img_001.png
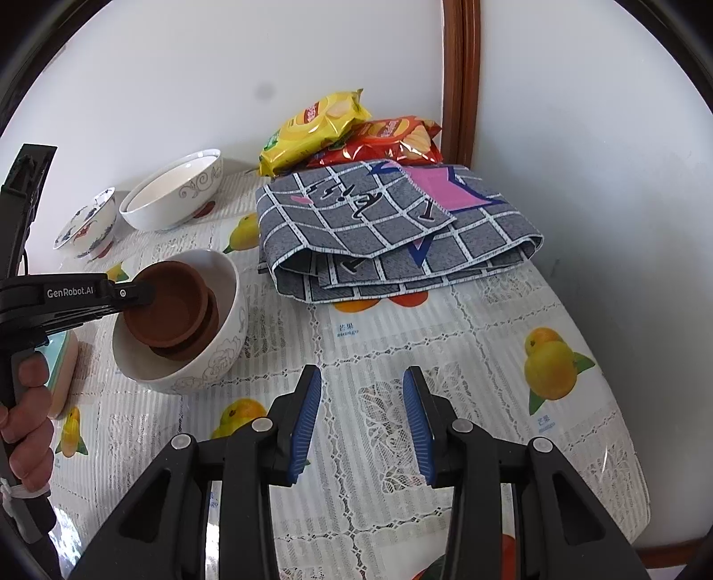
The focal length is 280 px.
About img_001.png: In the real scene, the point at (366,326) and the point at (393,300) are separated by 0.03 m, point to point.
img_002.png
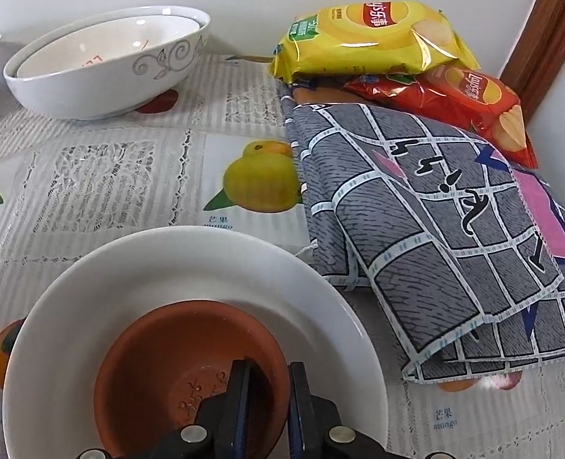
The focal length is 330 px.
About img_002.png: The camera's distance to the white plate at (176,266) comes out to 0.11 m.
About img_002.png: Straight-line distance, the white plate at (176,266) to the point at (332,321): 0.06 m.
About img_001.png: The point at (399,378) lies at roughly 0.19 m from the camera.
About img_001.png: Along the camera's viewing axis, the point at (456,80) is 0.37 m out.
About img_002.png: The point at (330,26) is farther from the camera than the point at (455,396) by 0.12 m.
